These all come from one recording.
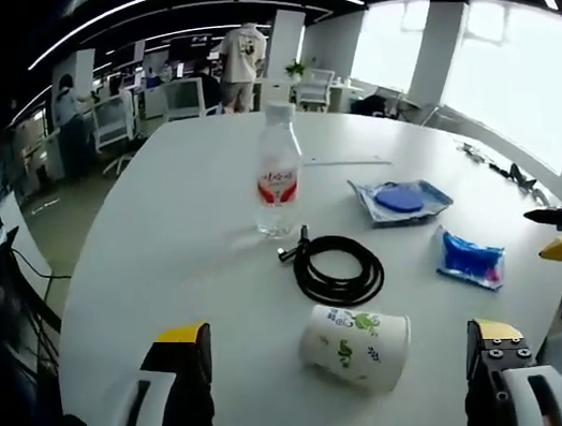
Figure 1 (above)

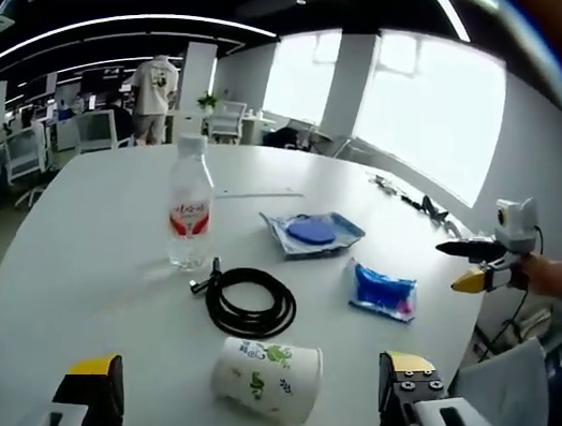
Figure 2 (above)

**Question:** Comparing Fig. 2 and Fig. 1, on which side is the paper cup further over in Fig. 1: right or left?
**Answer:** Right

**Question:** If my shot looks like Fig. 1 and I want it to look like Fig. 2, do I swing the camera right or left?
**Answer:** Right

